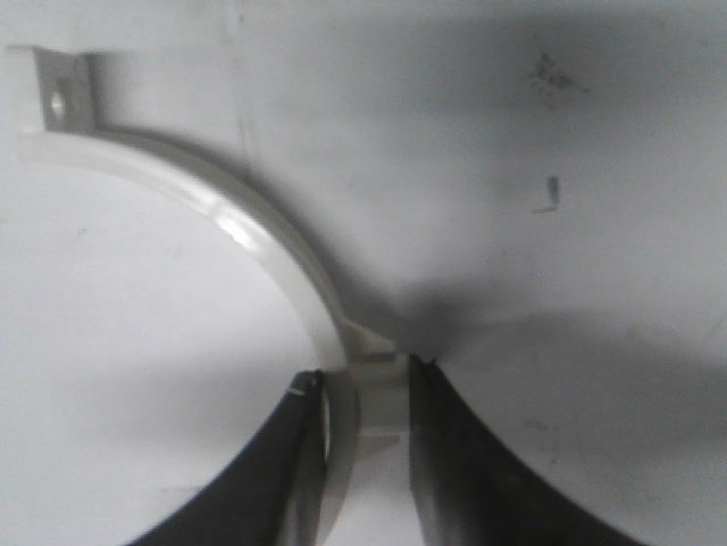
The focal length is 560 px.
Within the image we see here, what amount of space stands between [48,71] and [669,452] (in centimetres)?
16.3

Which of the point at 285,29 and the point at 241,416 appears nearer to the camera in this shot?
the point at 285,29

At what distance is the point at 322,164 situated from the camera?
125 millimetres

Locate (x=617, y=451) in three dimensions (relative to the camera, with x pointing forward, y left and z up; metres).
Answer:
(0.141, -0.064, -0.048)

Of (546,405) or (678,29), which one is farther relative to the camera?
(546,405)

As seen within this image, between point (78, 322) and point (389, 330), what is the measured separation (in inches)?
2.92

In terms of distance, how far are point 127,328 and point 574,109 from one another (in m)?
0.114

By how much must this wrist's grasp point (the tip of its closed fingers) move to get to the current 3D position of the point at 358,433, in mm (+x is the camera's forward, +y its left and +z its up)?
(3, 3, -5)

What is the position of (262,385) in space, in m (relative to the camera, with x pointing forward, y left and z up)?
(0.138, 0.024, -0.031)

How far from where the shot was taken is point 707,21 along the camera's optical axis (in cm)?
11.8

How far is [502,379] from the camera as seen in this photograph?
0.137 m

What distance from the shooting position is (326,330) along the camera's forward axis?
0.115 meters

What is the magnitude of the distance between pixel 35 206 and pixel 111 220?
1.7cm

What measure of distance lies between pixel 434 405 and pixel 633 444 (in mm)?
75

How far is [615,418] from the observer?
0.139 meters

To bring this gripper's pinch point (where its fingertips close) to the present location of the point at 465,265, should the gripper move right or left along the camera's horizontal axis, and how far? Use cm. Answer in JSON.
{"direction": "right", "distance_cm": 2.1}

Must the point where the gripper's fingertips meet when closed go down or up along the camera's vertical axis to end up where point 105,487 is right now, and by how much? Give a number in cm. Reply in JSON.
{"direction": "down", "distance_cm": 2.6}

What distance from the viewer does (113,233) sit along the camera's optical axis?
130 millimetres

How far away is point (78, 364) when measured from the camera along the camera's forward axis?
0.137 metres

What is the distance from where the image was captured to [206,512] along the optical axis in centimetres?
6.8

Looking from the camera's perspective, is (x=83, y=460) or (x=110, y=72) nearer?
(x=110, y=72)

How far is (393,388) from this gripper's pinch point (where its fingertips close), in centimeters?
0.6

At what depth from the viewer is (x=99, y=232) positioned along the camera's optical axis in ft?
0.425

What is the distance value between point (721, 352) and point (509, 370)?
50 millimetres

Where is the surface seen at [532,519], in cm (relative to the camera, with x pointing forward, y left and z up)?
(6.5, -2.0, -3.0)
